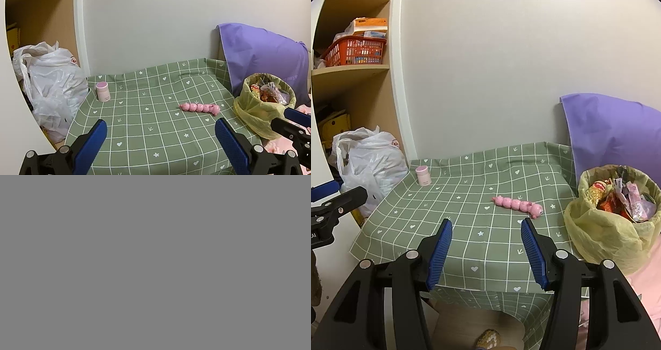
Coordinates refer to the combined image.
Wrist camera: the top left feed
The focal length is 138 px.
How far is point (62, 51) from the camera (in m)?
0.386
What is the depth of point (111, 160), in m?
0.297
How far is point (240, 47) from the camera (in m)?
0.541
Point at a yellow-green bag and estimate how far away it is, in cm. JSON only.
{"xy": [260, 115], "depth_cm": 34.7}
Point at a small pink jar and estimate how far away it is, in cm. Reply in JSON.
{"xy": [103, 91], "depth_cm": 49.7}
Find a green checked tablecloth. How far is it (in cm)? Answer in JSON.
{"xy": [143, 131], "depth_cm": 39.6}
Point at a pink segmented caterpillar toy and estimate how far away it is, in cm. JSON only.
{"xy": [199, 108], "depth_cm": 46.5}
